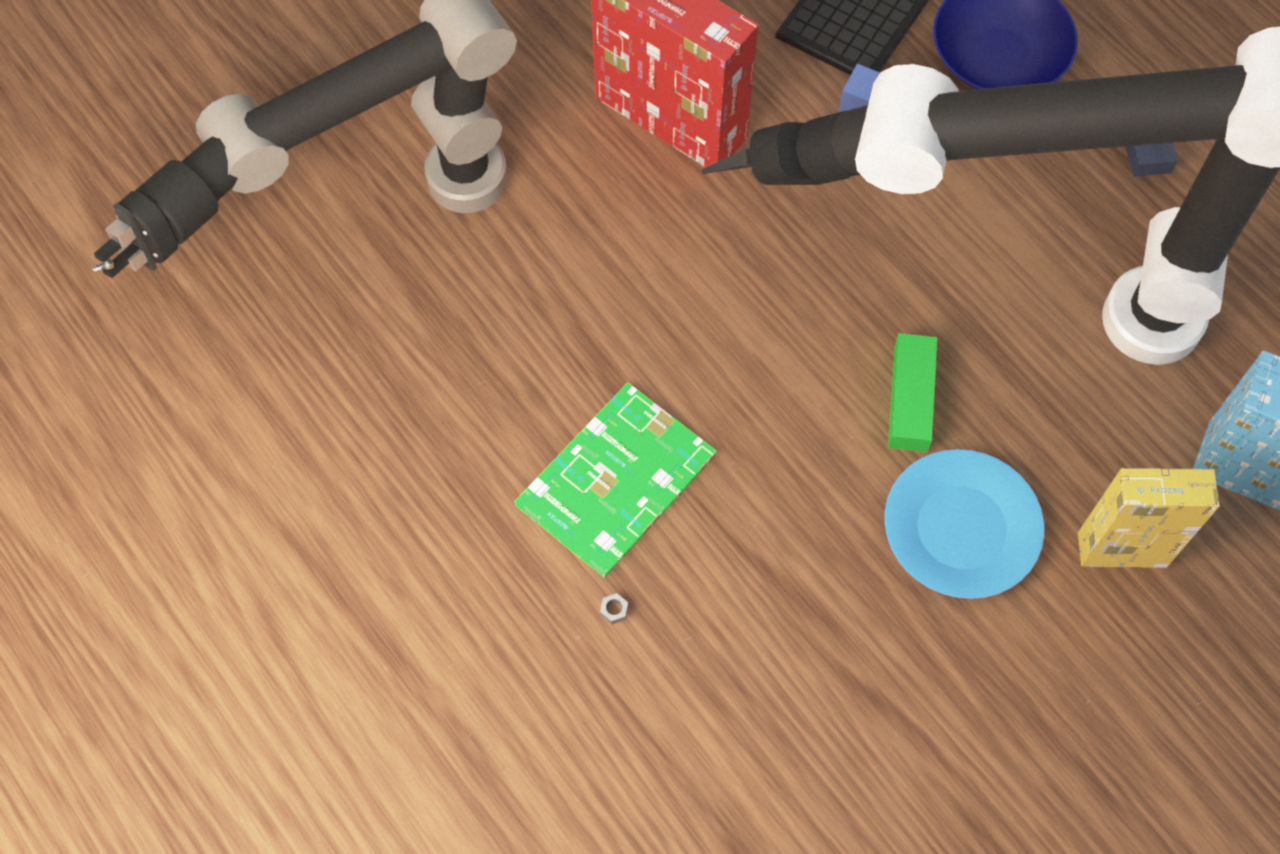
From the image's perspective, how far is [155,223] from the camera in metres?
1.66

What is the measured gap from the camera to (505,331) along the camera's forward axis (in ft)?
5.98

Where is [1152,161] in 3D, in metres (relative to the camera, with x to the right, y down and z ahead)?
(0.580, -0.301, 1.881)

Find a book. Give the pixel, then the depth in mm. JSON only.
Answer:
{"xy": [615, 479], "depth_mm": 1740}

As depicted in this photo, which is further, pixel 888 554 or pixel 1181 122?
pixel 888 554

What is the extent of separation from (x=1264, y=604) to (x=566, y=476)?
0.73 meters

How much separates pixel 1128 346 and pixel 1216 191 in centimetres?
27.8

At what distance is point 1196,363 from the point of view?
1.81 metres

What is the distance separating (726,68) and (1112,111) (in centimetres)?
42.8

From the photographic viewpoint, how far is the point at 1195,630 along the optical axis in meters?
1.68

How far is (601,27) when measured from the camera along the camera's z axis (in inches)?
71.51

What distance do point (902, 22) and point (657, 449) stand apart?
2.052 ft

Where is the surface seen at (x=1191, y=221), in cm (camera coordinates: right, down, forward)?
(53.3, -19.9, 160.5)

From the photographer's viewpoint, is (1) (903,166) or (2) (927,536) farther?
(2) (927,536)

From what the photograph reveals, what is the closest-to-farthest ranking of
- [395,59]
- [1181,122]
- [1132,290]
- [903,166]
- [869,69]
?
1. [1181,122]
2. [903,166]
3. [395,59]
4. [1132,290]
5. [869,69]

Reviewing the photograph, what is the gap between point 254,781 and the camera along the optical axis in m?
1.62

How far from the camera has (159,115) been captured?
6.367 ft

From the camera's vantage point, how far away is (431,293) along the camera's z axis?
1.84 m
